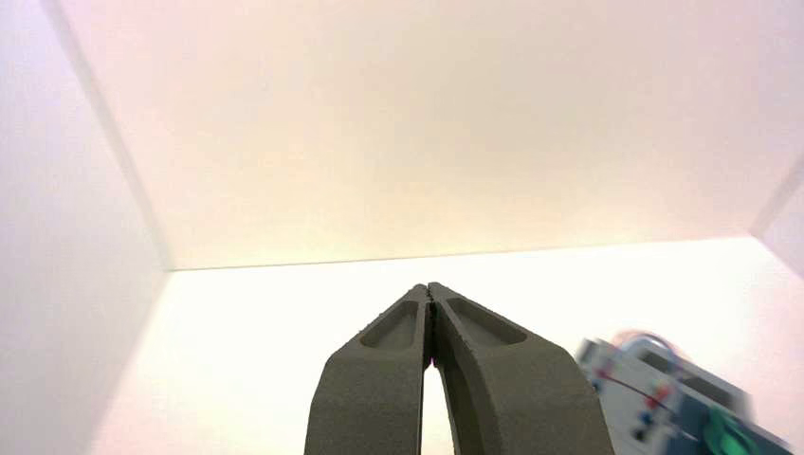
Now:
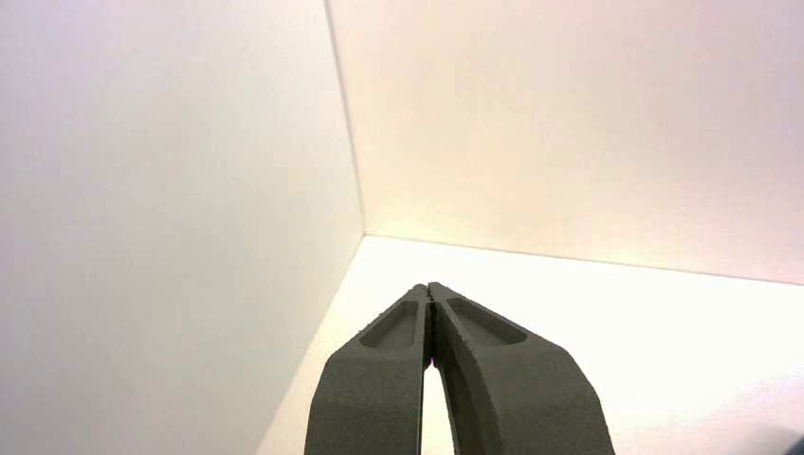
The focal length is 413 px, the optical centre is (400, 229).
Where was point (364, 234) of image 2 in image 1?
[173, 270]
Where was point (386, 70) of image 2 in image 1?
[153, 91]
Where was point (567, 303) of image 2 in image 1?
[385, 303]
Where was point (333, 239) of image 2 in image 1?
[122, 283]
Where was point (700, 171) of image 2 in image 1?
[470, 167]
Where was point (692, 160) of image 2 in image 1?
[462, 158]
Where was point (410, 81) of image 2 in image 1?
[183, 101]
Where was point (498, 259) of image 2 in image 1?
[317, 272]
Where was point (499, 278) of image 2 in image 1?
[320, 291]
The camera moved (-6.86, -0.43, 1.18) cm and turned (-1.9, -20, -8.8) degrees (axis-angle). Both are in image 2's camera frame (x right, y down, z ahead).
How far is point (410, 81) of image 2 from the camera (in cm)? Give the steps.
In image 1: (183, 101)
Lens distortion: small
Corrected for the turn = (183, 101) rotated by (1.9, 20, 8.8) degrees = (362, 81)
Shift in x = 362 - 410 = -48 px
Pixels from centre = 362 - 400 = -38 px
Depth = (focal length * move right - pixels from centre * move ahead) / shift = (413 * (-6.86) - (-38) * 1.18) / (-48) = (-2833.18 - (-44.84)) / (-48) = -2788.34 / (-48) = 58.1 cm
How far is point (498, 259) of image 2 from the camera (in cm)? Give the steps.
In image 1: (317, 272)
Lens distortion: small
Corrected for the turn = (317, 272) rotated by (1.9, 20, 8.8) degrees = (458, 256)
Shift in x = 458 - 498 = -40 px
Pixels from centre = 458 - 400 = 58 px
Depth = (focal length * move right - pixels from centre * move ahead) / shift = (413 * (-6.86) - 58 * 1.18) / (-40) = (-2833.18 - 68.44) / (-40) = -2901.62 / (-40) = 72.5 cm
